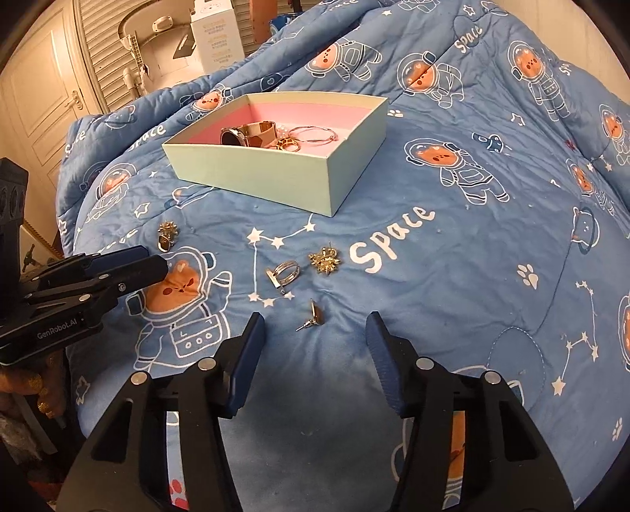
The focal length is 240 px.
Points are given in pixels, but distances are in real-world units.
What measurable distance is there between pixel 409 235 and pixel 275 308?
97 millimetres

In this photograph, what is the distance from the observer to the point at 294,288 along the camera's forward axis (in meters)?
0.139

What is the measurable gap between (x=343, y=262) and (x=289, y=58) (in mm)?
354

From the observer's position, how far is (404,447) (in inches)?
3.08

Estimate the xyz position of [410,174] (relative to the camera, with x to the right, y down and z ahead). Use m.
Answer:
(0.085, -0.070, 0.194)

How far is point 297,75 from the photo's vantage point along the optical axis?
0.303 m

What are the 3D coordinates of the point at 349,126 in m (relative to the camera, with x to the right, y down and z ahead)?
(0.042, -0.150, 0.255)

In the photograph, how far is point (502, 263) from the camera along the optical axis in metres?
0.128

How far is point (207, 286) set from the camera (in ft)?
0.470

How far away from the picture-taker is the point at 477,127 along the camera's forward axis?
24.5 centimetres

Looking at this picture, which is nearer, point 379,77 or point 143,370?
point 143,370

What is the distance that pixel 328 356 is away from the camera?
112 millimetres

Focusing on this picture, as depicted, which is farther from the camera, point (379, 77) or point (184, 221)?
point (379, 77)

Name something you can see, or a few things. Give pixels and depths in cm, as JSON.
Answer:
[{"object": "blue quilt", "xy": [453, 244], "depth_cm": 14.3}, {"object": "watch", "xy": [236, 136], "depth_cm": 21.3}]

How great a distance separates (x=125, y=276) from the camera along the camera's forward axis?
112mm

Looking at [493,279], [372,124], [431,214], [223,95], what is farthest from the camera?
[223,95]

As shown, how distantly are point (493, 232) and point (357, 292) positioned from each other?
4.54 inches

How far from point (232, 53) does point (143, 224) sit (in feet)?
1.787
